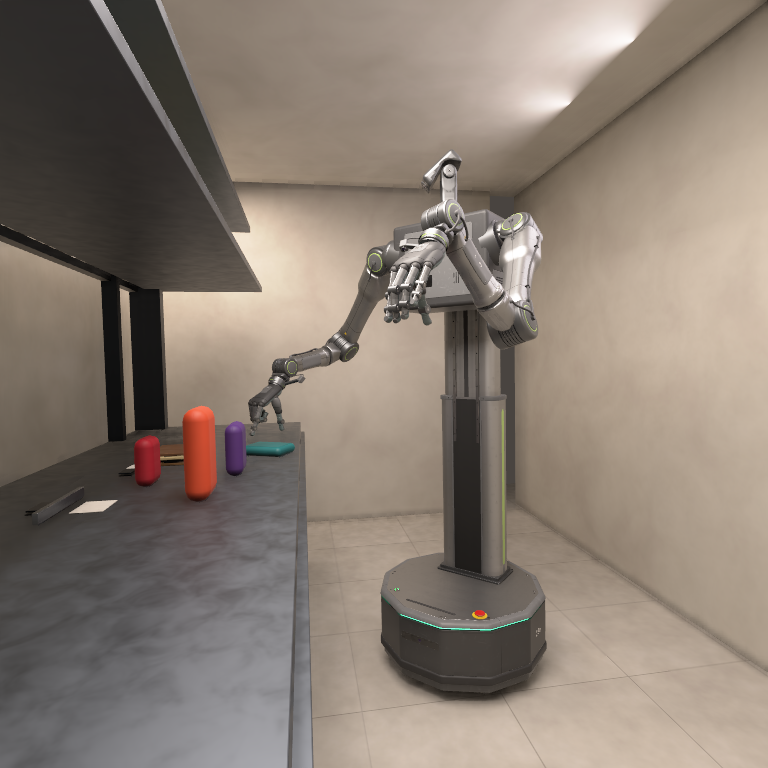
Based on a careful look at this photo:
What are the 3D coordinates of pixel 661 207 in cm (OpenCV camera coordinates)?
(117.8, -74.9, 211.1)

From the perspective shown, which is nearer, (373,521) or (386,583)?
(386,583)

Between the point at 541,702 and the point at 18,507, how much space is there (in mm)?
1565

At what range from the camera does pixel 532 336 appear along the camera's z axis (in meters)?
1.212

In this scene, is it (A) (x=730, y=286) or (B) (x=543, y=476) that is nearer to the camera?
(A) (x=730, y=286)

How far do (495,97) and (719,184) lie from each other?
0.980 m

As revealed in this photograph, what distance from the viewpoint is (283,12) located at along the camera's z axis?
1630mm

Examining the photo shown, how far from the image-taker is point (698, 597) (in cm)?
196.6

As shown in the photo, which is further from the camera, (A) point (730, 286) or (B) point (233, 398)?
(B) point (233, 398)

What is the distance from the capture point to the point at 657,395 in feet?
7.100

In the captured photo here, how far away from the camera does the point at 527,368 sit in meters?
3.410

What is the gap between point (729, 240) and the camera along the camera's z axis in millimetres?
1781

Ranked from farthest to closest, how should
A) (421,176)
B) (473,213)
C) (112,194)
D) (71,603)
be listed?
(421,176) > (473,213) > (112,194) > (71,603)

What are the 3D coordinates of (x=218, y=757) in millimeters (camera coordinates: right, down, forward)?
(-137, 310, 412)

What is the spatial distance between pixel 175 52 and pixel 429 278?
36.31 inches

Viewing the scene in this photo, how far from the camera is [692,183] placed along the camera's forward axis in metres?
1.941

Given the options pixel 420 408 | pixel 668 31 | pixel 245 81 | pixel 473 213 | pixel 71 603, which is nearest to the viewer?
pixel 71 603

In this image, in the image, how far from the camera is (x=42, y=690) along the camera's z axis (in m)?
0.501

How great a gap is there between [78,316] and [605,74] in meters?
2.365

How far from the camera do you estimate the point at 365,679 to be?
1679 mm

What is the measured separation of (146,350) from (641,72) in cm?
249.6

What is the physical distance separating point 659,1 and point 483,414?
146.3 centimetres

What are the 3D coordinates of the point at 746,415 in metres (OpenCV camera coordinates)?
(1.263, 0.110, 1.731)
